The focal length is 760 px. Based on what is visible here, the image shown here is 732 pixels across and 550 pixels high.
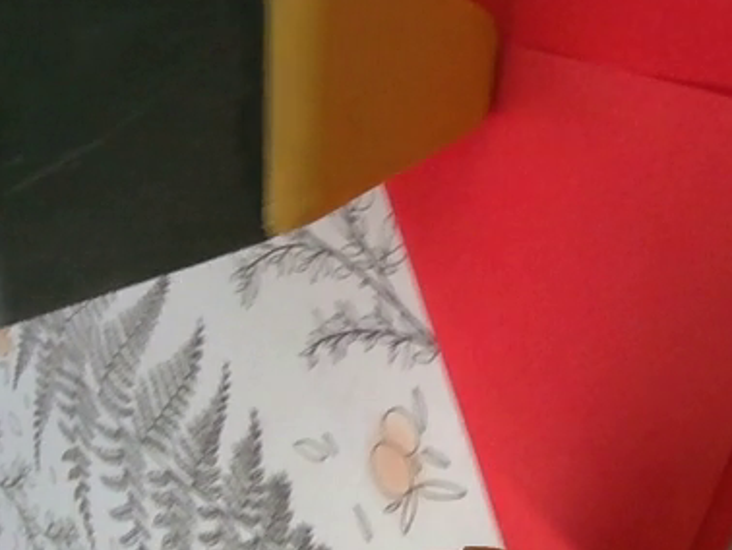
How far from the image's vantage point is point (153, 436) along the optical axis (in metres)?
0.195

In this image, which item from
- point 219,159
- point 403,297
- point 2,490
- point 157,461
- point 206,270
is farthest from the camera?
point 2,490

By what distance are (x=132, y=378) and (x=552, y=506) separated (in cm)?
12.7

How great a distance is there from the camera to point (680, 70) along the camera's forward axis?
89 mm

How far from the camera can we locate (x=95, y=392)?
8.51 inches

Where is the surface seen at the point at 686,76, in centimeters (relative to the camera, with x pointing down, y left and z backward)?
(-2.4, -3.9, -8.9)

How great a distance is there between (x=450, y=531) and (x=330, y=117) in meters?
0.072

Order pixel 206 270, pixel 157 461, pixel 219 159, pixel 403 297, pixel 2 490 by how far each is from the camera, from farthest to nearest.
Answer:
pixel 2 490, pixel 157 461, pixel 206 270, pixel 403 297, pixel 219 159

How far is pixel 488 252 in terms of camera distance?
113mm

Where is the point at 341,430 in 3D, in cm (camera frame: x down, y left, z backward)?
(2.9, 0.4, -14.2)

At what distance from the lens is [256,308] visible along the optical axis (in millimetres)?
159

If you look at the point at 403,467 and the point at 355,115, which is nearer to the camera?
the point at 355,115

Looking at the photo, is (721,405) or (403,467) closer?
(721,405)

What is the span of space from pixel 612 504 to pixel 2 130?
0.085m

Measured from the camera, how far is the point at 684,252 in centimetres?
9.0

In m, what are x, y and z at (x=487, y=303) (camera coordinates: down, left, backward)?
(0.004, -0.018, -0.114)

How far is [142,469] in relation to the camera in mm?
200

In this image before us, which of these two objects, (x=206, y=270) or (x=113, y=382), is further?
(x=113, y=382)

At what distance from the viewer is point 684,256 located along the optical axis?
0.090m

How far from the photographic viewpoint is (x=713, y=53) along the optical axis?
8.6 centimetres

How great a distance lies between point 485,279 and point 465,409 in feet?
0.070

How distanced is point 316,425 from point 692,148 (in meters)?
0.088

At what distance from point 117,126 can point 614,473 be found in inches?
2.92
